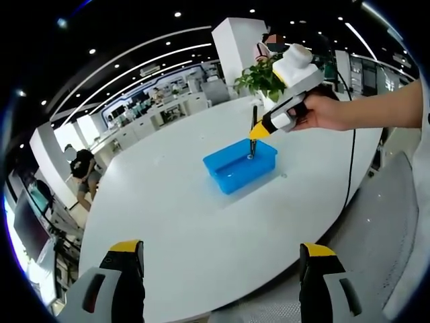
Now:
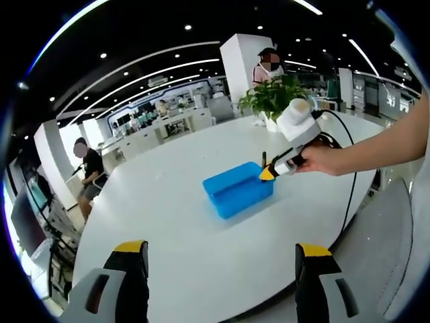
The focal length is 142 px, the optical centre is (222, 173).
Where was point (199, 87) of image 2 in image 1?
[192, 72]
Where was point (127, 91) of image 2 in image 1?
[119, 83]
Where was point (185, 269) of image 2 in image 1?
[190, 250]
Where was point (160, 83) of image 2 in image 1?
[152, 72]
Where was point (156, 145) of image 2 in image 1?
[153, 132]
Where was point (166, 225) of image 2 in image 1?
[168, 207]
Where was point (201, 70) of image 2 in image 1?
[193, 55]
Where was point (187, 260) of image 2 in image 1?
[192, 240]
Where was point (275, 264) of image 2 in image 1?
[283, 238]
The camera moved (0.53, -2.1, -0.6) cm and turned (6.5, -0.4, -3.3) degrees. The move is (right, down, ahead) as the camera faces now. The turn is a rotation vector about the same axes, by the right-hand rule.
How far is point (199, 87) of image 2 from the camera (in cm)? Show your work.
Match in image 1: (192, 72)
Lens distortion: too large to triangulate
Depth by eye ~ 485.4 cm
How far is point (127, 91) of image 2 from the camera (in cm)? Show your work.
Match in image 1: (119, 83)
Lens distortion: too large to triangulate
Depth by eye ~ 385.1 cm
